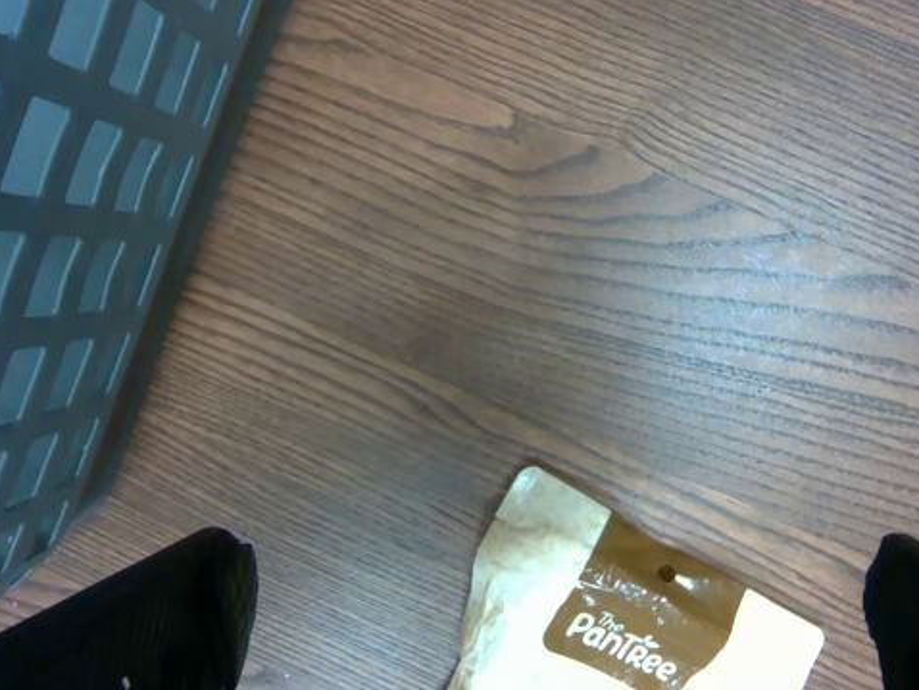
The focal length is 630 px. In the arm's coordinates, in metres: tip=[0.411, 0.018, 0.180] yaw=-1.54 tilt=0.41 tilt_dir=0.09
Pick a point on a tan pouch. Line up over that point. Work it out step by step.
Tan pouch: pixel (600, 612)
Going straight down, the gripper lands at: (555, 402)
Offset right in the picture: about 0.020 m
Offset up in the picture: about -0.090 m
Picture right, in the arm's axes = (cos(yaw), sin(yaw)) = (cos(-1.54), sin(-1.54)) = (0.031, -1.000)
Picture up, in the arm's axes = (-sin(yaw), cos(yaw)) = (1.000, 0.031)
Move = offset right * picture right + offset up * picture up = 0.020 * (0.031, -1.000) + (-0.090) * (1.000, 0.031) = (-0.089, -0.023) m
New position = tip + move = (0.411, 0.018) + (-0.089, -0.023) = (0.322, -0.005) m
Distance to move = sqrt((-0.089)^2 + (-0.023)^2) = 0.092 m
Lined up before moving (within 0.02 m)? 0.092 >= 0.02, so no
